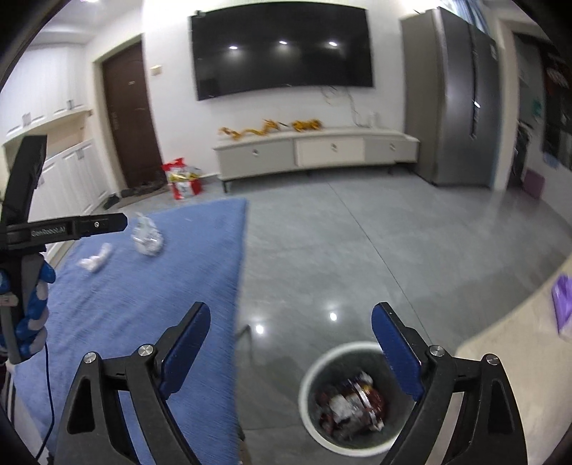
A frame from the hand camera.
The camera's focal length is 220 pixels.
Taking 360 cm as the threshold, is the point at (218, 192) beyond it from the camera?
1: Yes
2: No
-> 2
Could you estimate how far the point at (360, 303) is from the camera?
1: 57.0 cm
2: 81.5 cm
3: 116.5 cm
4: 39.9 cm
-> 2
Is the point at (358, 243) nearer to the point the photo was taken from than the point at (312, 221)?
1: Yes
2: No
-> 1
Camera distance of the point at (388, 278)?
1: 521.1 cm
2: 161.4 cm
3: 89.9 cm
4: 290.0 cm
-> 3
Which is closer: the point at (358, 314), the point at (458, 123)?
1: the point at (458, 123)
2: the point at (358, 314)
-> 2
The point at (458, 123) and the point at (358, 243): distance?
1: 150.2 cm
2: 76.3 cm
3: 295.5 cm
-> 1
